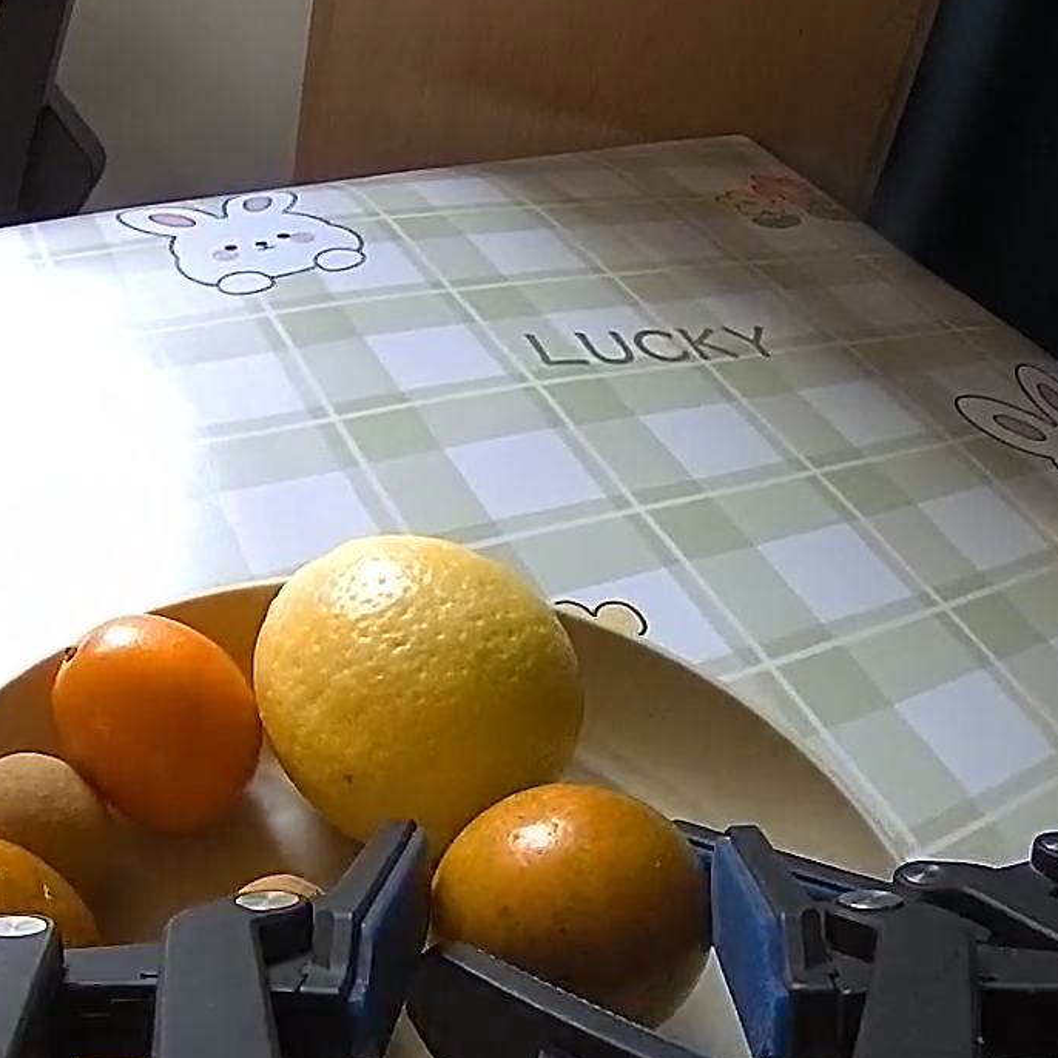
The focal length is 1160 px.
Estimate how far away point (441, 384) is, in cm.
34.1
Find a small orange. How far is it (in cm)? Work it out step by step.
Position in the image: (154, 708)
Edge pixels: (83, 639), (236, 800)
Apparent size = √((236 − 83)² + (800 − 639)²) = 222 px
True size ≈ 4.0 cm
Depth = focal length × true size / apparent size = 1160 × 4.0 / 222 = 20.9 cm
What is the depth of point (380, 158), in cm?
57.7
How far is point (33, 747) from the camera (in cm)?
19.2
